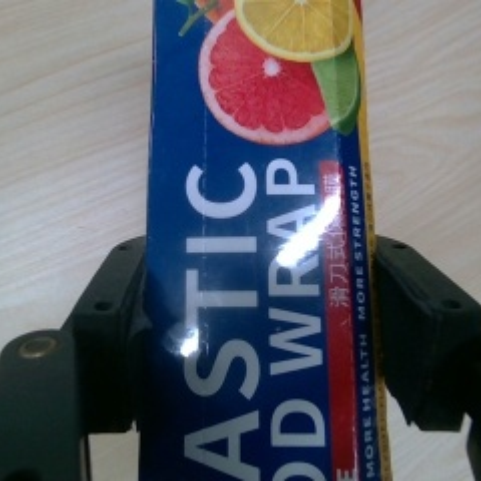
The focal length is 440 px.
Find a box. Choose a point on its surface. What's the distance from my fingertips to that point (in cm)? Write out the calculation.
Where the fingertips would meet: pixel (253, 269), depth ≈ 11.4 cm
Box: pixel (265, 409), depth ≈ 7.0 cm
Forward = object depth - fingertip depth = 7.0 - 11.4 = -4.4 cm
Right of the fingertips ≈ -0.2 cm
Down from the fingertips ≈ 2.0 cm
Straight-line distance = sqrt(forward^2 + right^2 + down^2) = sqrt((-4.4)^2 + (-0.2)^2 + 2.0^2) = 4.8 cm
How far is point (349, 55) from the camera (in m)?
0.087
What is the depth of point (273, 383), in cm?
7.1
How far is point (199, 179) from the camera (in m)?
0.078
